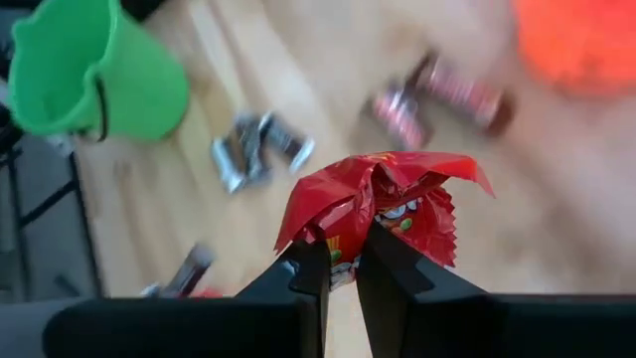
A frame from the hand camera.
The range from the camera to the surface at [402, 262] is 73 millimetres.
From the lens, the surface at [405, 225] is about 115 millimetres away.
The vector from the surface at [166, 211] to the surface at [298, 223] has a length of 369 millimetres.
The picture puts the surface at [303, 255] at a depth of 76 millimetres.
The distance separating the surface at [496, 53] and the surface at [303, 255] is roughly 297 millimetres.
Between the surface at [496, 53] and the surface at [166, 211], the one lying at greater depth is the surface at [166, 211].
